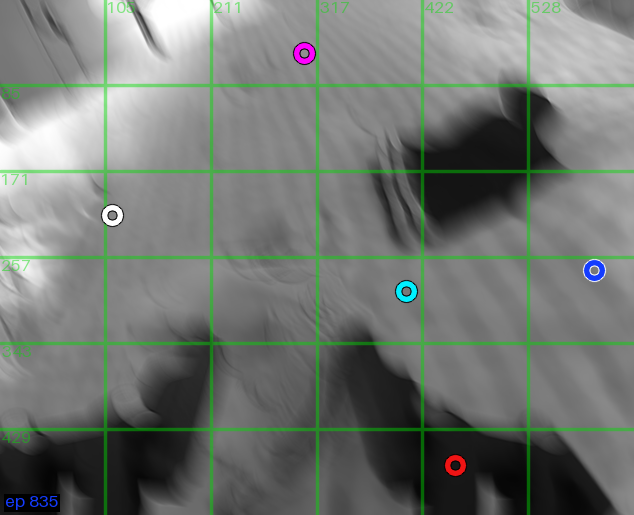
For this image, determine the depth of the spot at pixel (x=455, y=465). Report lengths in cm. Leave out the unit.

6.2

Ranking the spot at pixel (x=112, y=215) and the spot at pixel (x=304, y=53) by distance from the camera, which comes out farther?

spot at pixel (x=304, y=53)

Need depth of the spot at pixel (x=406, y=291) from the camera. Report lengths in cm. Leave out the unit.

28.4

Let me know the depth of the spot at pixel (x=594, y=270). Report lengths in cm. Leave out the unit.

21.1

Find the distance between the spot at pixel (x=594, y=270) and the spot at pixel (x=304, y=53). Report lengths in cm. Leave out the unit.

74.5

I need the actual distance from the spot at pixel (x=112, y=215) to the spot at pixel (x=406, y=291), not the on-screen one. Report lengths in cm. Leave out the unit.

45.2

